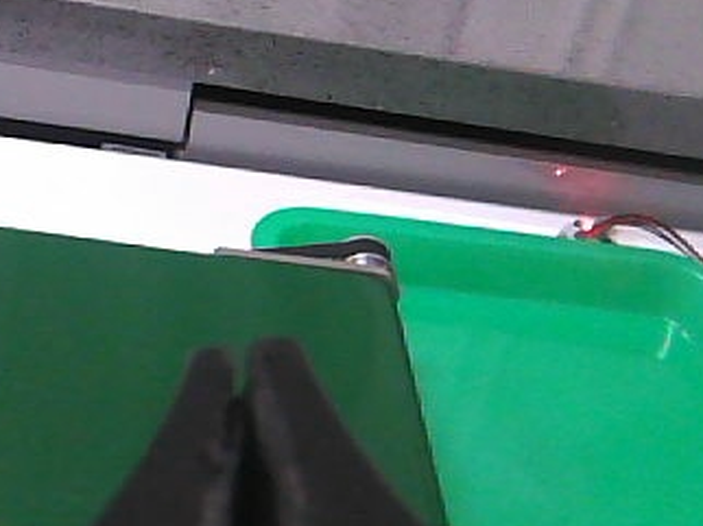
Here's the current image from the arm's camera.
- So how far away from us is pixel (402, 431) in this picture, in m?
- Around 0.39m
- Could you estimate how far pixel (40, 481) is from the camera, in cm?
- Around 33cm
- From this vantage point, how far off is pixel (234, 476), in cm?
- Around 9cm
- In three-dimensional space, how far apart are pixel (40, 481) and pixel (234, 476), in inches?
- Around 10in
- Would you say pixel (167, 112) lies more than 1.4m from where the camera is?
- No
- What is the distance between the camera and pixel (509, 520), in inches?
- Around 18in
